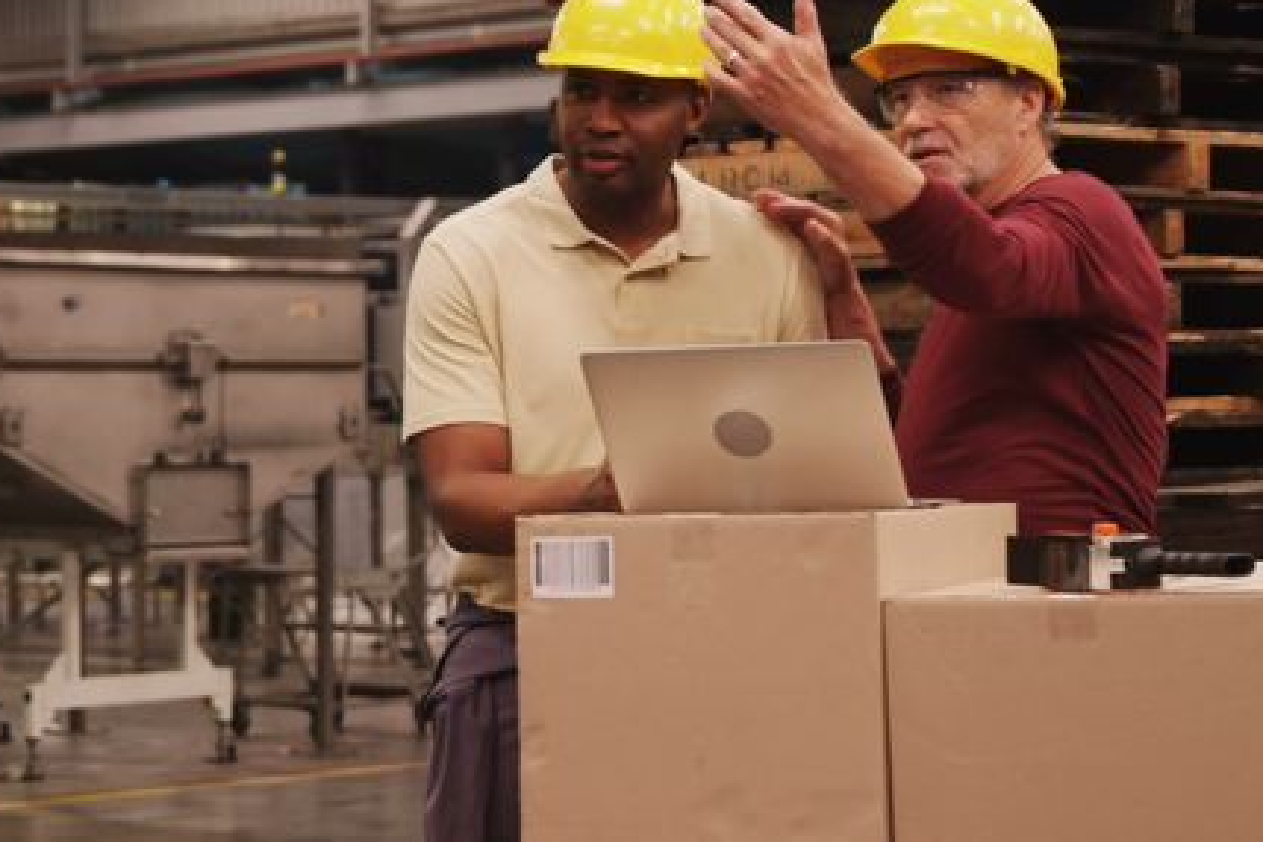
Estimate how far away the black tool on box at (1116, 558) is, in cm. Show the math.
Opposite edges: (1006, 566), (1255, 558)
Physical span ≈ 31.3 cm
Span in pixels = sqrt((1255 - 1006)^2 + (566 - 558)^2) = 249 px
Focal length ≈ 2920 px
Depth = focal length * physical span / span in pixels = 2920 * 31.3 / 249 = 367.1 cm
